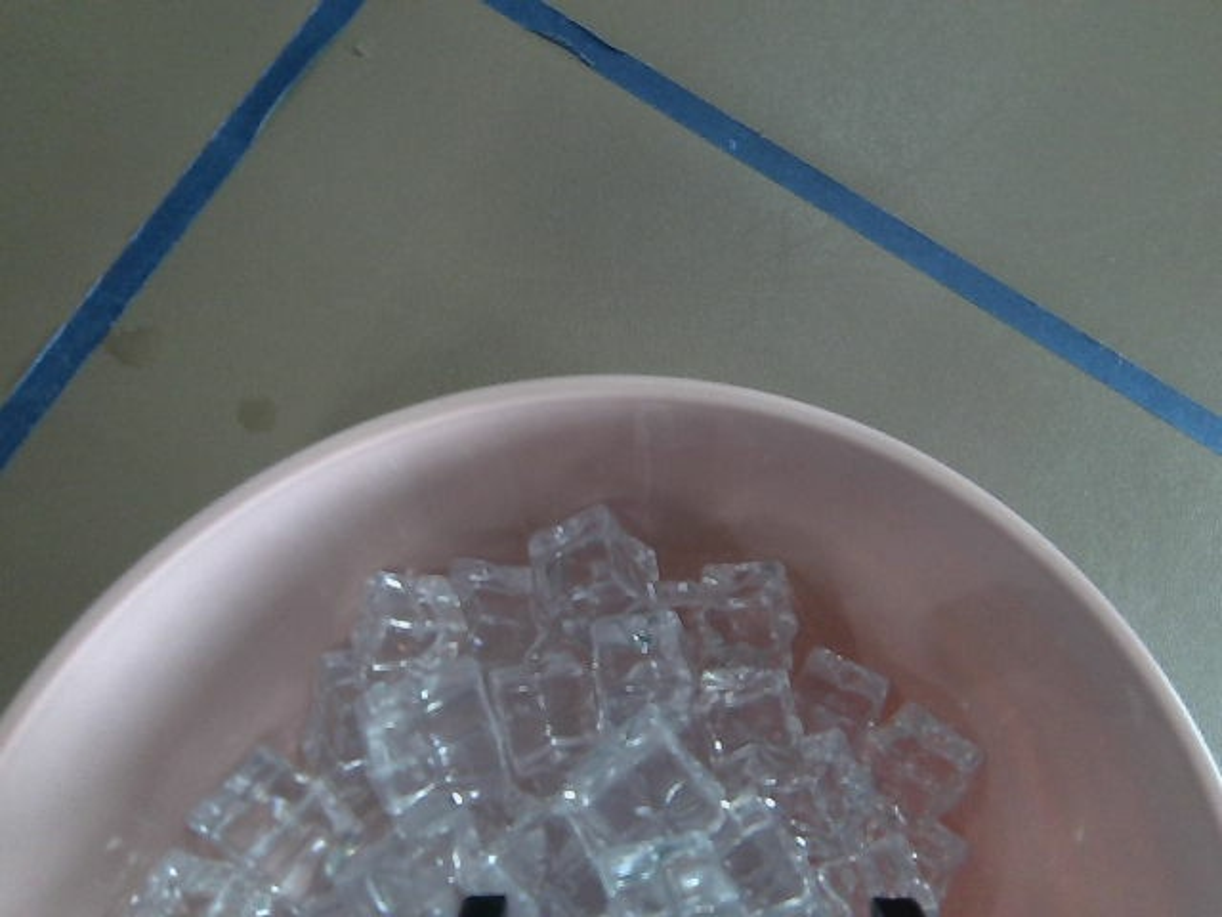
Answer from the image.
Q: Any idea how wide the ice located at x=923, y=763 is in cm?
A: About 2.1cm.
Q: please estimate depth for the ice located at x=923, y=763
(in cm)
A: About 19.0cm.
